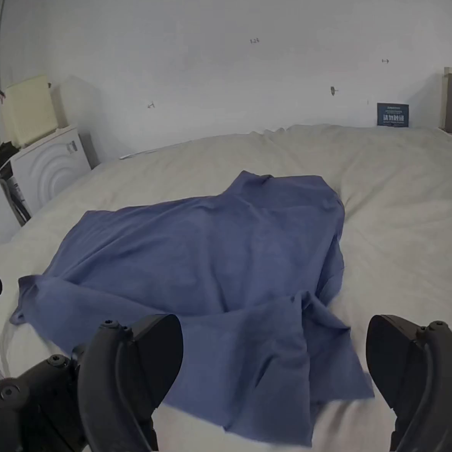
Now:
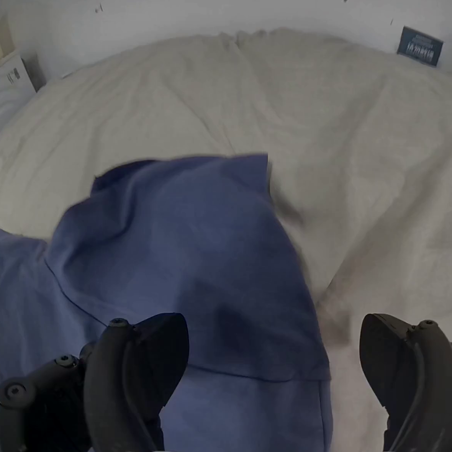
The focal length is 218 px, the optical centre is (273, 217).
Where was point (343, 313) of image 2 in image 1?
[351, 227]
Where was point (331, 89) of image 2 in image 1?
[332, 160]
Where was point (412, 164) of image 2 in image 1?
[375, 182]
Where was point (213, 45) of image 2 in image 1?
[252, 141]
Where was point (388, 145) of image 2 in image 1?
[363, 178]
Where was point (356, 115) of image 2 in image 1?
[346, 169]
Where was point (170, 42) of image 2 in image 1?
[216, 138]
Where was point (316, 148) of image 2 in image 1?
[329, 184]
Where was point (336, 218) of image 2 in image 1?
[342, 202]
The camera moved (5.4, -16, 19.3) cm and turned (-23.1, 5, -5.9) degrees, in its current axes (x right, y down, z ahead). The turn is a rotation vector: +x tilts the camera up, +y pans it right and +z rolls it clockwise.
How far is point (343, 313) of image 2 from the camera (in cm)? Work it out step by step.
Match in image 1: (351, 227)
Lens distortion: too large to triangulate
Estimated depth: about 11.8 cm
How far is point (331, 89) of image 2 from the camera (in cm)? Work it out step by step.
Match in image 1: (332, 160)
Lens distortion: too large to triangulate
Estimated depth: about 26.7 cm
